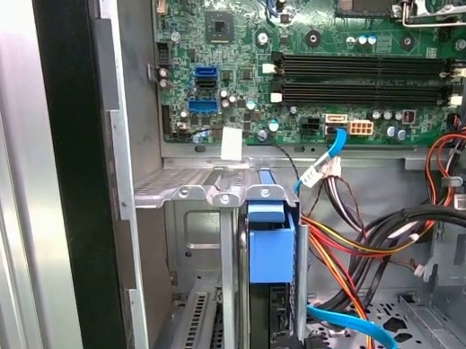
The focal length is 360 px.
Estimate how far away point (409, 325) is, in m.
0.305
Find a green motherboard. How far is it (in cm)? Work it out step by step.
Location: (231, 40)
Edges: (157, 72), (424, 72)
Size in the image = 424 - 157 = 267 px
True size ≈ 20.6 cm
Depth = focal length × true size / size in the image = 360 × 20.6 / 267 = 27.8 cm
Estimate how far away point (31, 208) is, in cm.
30.9
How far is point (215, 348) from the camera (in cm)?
24.2
